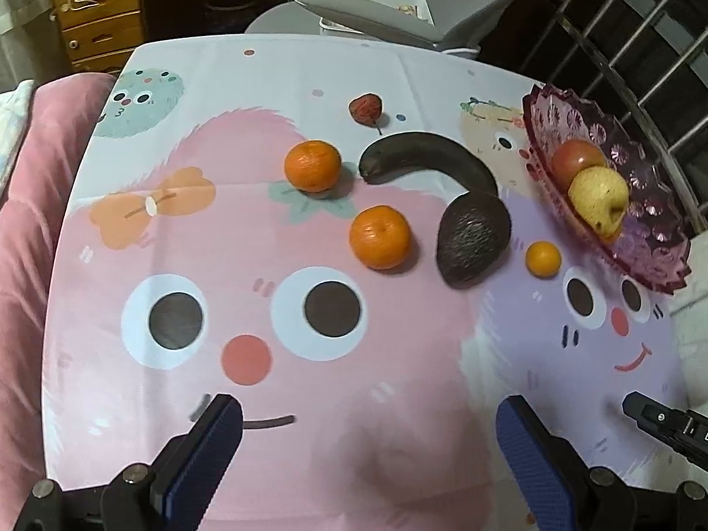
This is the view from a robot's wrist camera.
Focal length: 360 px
distance between the pink plate at (650, 251) and the yellow pear at (597, 192) (millimetres): 152
gripper opening for the avocado at (473, 237) (millimetres): 53
